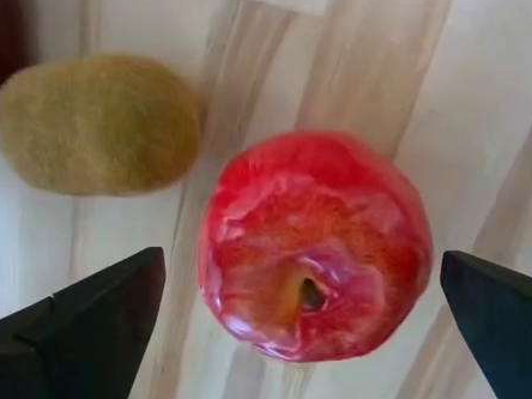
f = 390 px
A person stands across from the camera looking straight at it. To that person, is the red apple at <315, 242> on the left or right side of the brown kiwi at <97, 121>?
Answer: Left.
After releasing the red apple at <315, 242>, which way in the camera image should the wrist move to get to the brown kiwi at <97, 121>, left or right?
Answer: Left.
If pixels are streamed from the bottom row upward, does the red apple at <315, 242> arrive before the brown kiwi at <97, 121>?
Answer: Yes.
